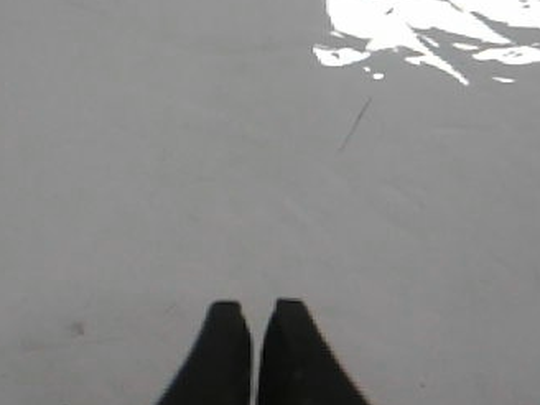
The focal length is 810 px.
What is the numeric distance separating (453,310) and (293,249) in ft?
0.130

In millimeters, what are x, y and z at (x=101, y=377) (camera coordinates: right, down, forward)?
(-39, 41, 194)

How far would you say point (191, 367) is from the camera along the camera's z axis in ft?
0.309

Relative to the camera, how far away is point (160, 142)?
0.209 meters

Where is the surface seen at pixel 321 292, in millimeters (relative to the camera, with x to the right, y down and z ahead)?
(12, 21, 196)

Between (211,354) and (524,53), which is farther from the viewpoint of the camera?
(524,53)

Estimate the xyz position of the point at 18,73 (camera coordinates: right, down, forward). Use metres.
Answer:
(-0.068, -0.035, 0.216)

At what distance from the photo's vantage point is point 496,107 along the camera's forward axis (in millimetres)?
207

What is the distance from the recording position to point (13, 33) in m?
0.219

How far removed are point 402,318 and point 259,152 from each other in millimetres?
54

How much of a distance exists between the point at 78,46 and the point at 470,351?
12.6 cm

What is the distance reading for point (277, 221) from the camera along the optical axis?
0.661ft

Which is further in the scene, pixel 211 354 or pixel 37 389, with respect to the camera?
pixel 37 389

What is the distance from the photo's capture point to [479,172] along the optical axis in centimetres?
20.2

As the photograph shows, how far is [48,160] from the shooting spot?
0.209 meters

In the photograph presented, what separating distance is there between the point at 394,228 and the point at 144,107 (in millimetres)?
72

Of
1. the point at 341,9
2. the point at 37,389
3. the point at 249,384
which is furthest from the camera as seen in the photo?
the point at 341,9

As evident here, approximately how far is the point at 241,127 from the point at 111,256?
46 millimetres

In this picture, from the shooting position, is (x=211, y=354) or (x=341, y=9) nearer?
(x=211, y=354)

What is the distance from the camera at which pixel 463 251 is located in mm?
197

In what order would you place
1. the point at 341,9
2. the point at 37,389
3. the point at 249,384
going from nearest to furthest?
the point at 249,384, the point at 37,389, the point at 341,9

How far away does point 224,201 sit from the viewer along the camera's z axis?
0.668 ft

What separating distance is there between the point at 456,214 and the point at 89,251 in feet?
0.297
